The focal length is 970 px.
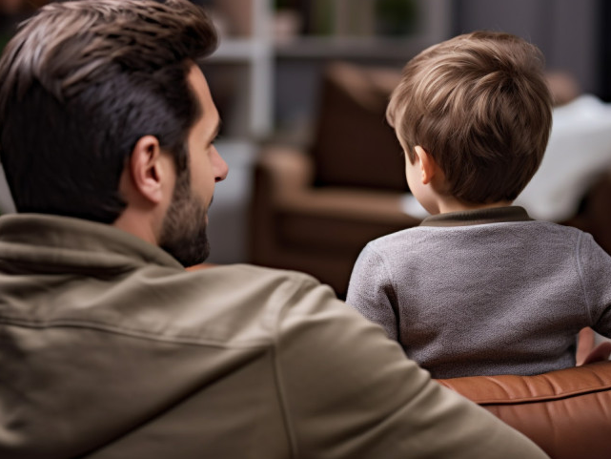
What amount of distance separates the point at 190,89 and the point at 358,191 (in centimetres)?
317

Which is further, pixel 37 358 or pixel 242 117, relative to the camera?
pixel 242 117

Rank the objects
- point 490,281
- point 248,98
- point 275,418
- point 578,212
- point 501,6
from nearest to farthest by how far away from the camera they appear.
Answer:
point 275,418 < point 490,281 < point 578,212 < point 248,98 < point 501,6

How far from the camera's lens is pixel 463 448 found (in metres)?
0.80

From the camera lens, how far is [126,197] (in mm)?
862

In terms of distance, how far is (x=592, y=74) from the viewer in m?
6.21

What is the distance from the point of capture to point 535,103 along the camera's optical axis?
1.17 m

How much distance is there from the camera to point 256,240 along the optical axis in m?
4.04

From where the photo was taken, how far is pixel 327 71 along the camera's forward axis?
4.14m

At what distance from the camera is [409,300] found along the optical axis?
1.12m

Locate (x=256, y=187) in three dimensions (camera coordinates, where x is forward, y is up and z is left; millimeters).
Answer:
(3984, 173, 200)

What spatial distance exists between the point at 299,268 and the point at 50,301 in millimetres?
3081

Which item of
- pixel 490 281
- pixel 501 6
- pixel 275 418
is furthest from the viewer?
pixel 501 6

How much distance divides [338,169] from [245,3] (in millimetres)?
1281

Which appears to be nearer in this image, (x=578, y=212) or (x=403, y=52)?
(x=578, y=212)

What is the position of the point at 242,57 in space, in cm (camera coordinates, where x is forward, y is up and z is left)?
(482, 85, 31)

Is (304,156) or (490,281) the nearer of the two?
(490,281)

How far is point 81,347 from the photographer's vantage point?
0.80 m

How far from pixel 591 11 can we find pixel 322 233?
3.11m

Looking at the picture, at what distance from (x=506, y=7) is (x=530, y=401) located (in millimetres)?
5239

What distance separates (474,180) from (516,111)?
96 millimetres

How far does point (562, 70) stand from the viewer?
19.7 ft

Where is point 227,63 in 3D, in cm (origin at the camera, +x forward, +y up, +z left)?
(494, 85, 40)
